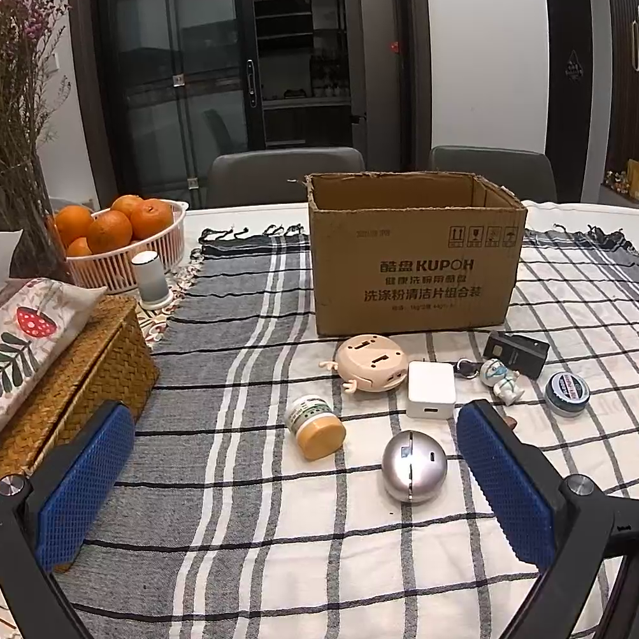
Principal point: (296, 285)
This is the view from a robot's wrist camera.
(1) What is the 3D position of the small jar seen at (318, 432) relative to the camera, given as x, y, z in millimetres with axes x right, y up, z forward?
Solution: 18, -109, 289
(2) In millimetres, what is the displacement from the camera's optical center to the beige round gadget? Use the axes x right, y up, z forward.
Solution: 67, -66, 351
